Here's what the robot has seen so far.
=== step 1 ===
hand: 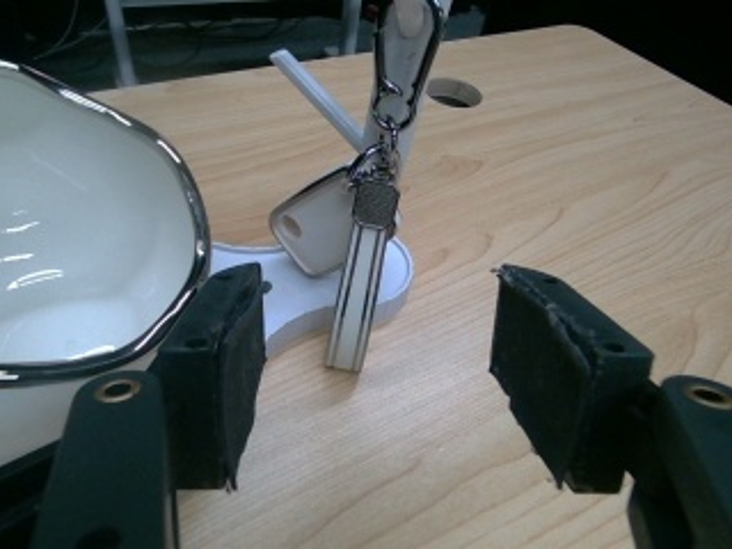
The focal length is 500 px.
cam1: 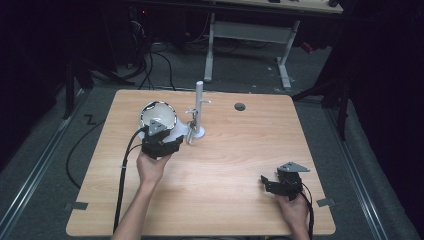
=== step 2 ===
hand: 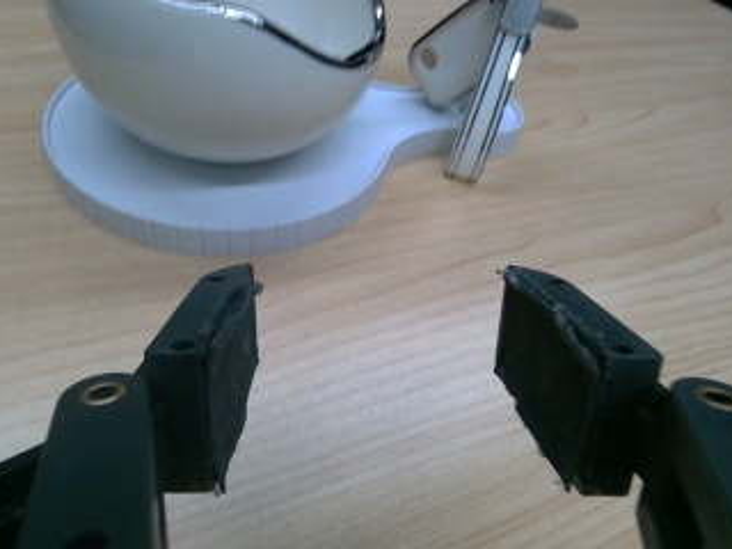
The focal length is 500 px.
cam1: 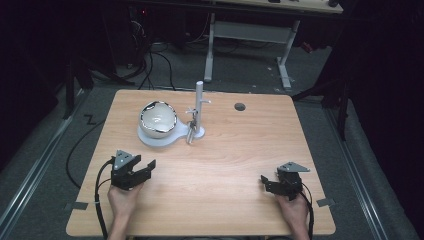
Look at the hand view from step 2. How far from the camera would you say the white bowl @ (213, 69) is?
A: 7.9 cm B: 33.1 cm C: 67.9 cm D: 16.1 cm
D

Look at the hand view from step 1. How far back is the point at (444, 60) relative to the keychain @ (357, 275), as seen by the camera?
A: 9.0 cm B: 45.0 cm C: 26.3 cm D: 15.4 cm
C

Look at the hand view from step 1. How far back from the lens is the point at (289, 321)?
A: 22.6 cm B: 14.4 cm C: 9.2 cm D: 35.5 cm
A

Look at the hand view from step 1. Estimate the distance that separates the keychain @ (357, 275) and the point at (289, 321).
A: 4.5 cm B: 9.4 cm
A

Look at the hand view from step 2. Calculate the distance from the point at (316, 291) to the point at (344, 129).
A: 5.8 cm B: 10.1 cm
B

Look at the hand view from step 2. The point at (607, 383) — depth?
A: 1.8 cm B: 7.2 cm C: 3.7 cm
B

